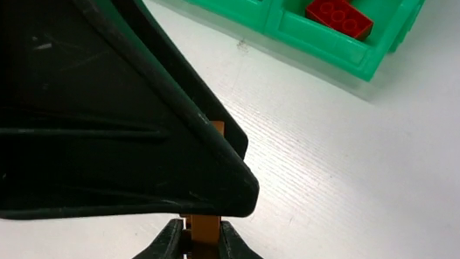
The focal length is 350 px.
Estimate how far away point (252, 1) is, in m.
0.35
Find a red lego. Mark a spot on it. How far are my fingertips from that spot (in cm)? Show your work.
Where the fingertips would meet: at (199, 227), depth ≈ 14.9 cm
Red lego: at (329, 10), depth ≈ 35.1 cm
Forward = object depth − fingertip depth = 35.1 − 14.9 = 20.2 cm
Right of the fingertips ≈ 13.4 cm
Down from the fingertips ≈ -19.4 cm
Distance = √(forward² + right² + down²) = √(20.2² + 13.4² + (-19.4)²) = 31.0 cm
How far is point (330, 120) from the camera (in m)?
0.34
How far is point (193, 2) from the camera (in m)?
0.41
